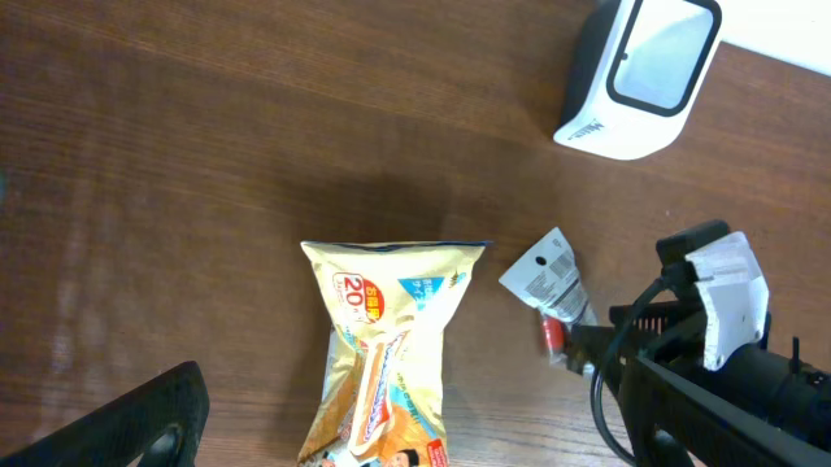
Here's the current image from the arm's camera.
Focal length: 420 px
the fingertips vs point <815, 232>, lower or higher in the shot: Lower.
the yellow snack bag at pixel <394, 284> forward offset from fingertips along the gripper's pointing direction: 17.0 cm.
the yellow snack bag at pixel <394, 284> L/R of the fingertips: Left.
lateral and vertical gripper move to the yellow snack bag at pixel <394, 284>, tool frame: 1.5 cm left, then 8.4 cm down.
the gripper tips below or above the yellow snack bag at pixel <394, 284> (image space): Below.
